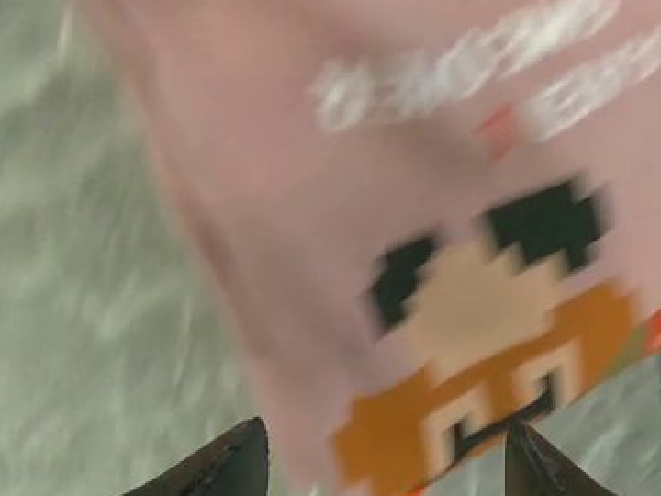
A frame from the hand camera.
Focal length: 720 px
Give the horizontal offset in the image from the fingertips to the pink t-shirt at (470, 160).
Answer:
Right 0.8 in.
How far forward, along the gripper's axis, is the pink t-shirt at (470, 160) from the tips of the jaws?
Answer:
3.4 in.
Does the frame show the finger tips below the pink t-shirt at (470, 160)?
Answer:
Yes.
